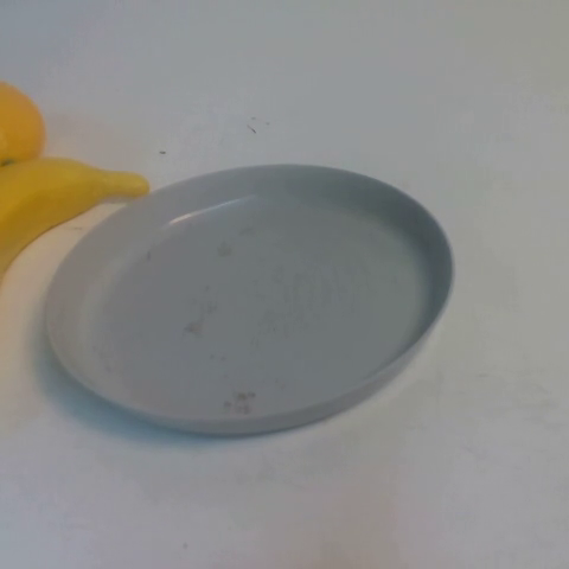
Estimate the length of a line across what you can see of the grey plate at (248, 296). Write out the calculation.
Actual size ≈ 18.0 cm
Edges: (47, 334), (451, 267)
Size in pixels = √((451 - 47)² + (334 - 267)²) = 410 px
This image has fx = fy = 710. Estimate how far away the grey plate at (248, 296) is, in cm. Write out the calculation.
Depth = focal length · actual size / size in pixels = 710 · 18.0 / 410 = 31.2 cm
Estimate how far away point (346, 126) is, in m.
0.465
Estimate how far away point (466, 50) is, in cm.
55.6
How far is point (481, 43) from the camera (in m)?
0.566
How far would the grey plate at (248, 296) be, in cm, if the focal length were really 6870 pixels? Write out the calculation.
Depth = focal length · actual size / size in pixels = 6870 · 18.0 / 410 = 301.6 cm
